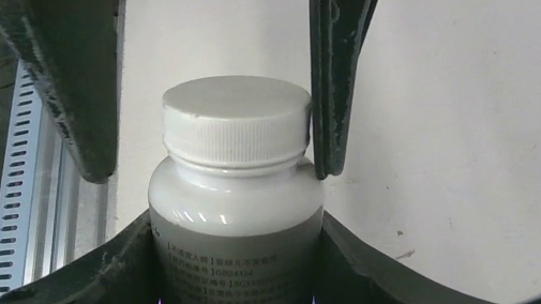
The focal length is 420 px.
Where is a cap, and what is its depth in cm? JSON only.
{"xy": [223, 122], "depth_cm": 9.4}
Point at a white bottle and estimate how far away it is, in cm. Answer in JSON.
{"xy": [237, 197], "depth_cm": 10.1}
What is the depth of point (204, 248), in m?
0.103
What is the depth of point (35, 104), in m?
0.427
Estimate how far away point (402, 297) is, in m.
0.073
